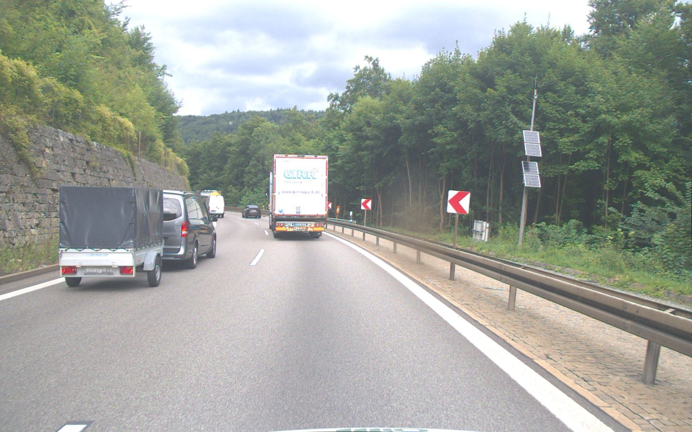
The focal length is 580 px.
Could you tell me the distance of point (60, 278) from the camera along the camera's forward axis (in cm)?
932

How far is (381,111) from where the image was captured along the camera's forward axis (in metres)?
54.5

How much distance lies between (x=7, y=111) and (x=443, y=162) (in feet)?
129

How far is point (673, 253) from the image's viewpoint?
67.5 ft

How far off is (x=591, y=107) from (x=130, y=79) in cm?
3121

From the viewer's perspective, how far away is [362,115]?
62188 millimetres

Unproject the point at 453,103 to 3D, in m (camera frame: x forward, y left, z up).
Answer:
(44.23, -7.78, 7.92)

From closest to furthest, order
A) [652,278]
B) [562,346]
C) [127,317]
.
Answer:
[562,346]
[127,317]
[652,278]

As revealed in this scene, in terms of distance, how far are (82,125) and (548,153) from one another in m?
26.3

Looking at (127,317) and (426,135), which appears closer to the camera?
(127,317)

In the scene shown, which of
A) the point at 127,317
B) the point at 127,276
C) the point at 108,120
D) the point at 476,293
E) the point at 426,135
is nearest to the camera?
the point at 127,317

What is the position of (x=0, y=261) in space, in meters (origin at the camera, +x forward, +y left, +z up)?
(12.85, 7.74, -1.03)

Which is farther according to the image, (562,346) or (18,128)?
(18,128)

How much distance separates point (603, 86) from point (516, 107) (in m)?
4.95

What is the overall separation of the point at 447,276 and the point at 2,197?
11.0 metres

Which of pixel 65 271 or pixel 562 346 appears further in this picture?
pixel 65 271

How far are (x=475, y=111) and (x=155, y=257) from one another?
2843cm

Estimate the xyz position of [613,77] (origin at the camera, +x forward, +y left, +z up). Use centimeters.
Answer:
(3278, -1473, 726)

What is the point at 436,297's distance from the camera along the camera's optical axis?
10.5 metres

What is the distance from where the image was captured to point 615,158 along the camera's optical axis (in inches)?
1412

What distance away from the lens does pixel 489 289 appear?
12635mm

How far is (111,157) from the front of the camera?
24.0 m

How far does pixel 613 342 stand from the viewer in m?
7.72
